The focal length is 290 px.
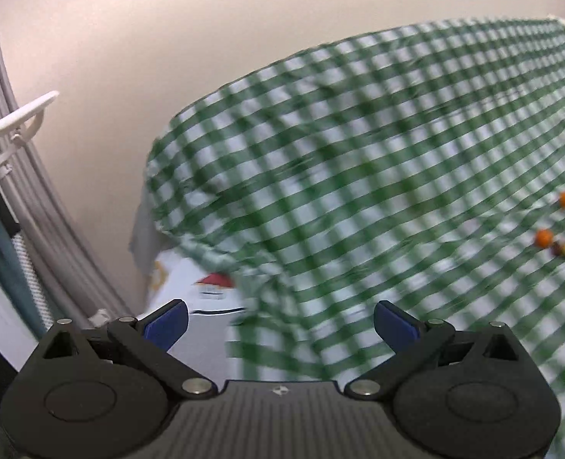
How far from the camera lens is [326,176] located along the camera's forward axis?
0.536 metres

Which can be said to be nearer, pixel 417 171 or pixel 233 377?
pixel 233 377

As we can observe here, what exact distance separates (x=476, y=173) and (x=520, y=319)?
35.7 cm

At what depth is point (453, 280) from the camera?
1.392 feet

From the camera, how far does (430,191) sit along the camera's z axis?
527 mm

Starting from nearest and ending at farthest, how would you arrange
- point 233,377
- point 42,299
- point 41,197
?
point 233,377, point 42,299, point 41,197

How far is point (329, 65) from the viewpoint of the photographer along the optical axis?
50.7 cm

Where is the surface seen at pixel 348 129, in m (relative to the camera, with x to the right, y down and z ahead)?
(0.129, -0.196, 0.527)

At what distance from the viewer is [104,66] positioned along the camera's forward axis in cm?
57.1

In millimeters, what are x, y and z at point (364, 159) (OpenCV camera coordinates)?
(157, -135, 525)

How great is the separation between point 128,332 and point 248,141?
484 mm

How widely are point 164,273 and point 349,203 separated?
0.362 metres

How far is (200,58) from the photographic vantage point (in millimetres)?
595

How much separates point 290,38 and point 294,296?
596 mm

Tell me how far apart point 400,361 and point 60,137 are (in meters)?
0.920

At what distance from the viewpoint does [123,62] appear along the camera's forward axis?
0.576 meters

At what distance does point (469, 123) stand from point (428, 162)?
16.8 centimetres

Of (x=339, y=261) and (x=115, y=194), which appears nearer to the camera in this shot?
(x=339, y=261)

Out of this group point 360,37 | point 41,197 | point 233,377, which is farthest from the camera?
point 41,197

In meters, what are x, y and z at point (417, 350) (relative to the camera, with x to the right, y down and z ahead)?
(0.041, 0.036, 0.074)

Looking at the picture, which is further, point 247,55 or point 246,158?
point 247,55

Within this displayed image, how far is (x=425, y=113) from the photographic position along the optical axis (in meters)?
0.529

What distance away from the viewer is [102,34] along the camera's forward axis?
0.537m
